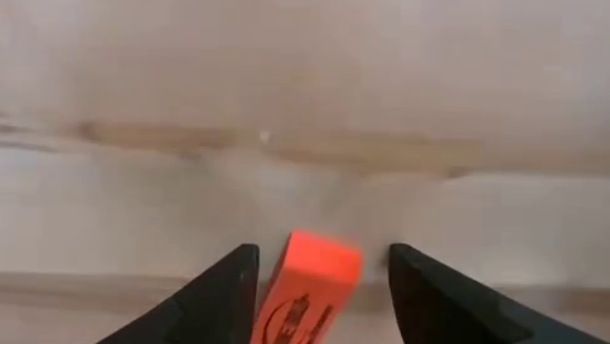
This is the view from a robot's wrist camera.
1. Is pixel column 156, row 117 in front of the small orange-red eraser at column 303, row 308, as seen from the camera?
Yes
2. Is pixel column 30, row 321 in front of pixel column 76, row 6, as seen from the camera?
No
3. Depth estimate for pixel column 412, row 325, please. [cm] Just the number.
8.9
4. Distance from pixel column 30, row 321 to the small orange-red eraser at column 303, row 308 (cm)? Just the number.
8.6
5. Less than 20 centimeters from the camera: is that where pixel column 141, row 217 is?
Yes
6. Work out how far pixel column 46, row 170 is from the camera's viewpoint. [cm] Just the number.
9.8
